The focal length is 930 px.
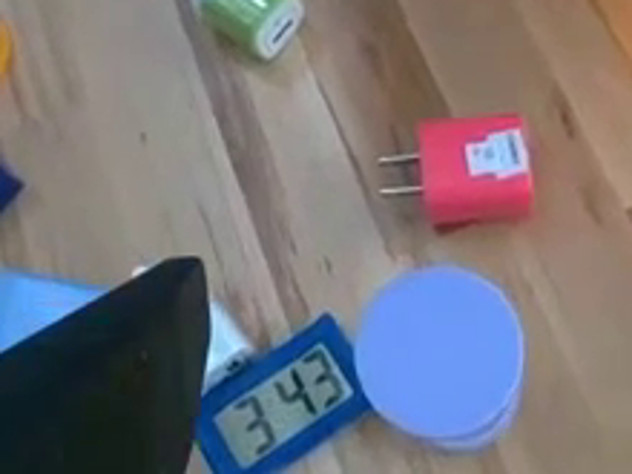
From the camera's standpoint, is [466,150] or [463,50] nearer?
[466,150]

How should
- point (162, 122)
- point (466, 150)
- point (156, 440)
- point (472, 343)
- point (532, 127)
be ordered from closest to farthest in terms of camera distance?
point (156, 440) < point (472, 343) < point (466, 150) < point (532, 127) < point (162, 122)

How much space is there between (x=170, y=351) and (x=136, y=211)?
29.3cm

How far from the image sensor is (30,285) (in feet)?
1.153

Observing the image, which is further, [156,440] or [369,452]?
[369,452]

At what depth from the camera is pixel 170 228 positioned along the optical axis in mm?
375

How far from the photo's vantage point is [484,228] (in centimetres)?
34.9

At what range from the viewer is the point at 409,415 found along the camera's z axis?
0.784 ft

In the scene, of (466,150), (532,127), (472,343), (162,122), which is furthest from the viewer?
(162,122)

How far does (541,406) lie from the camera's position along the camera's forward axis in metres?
0.328

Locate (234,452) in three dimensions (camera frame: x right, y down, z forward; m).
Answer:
(-0.027, 0.073, 0.335)

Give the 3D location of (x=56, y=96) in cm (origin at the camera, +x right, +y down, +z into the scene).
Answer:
(-11.0, -6.1, 40.2)

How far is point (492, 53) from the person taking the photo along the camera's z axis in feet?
1.202

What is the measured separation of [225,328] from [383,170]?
0.086m

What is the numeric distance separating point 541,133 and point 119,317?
11.36 inches

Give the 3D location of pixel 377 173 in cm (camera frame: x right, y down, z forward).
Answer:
(2.5, -2.5, 36.3)

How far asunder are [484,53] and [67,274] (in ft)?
0.614

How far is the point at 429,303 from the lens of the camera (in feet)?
0.806

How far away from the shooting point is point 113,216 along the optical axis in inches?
15.04

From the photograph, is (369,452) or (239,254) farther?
(239,254)

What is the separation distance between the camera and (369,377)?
0.799 feet

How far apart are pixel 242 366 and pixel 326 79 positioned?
120 mm

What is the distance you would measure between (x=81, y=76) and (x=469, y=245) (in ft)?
0.595
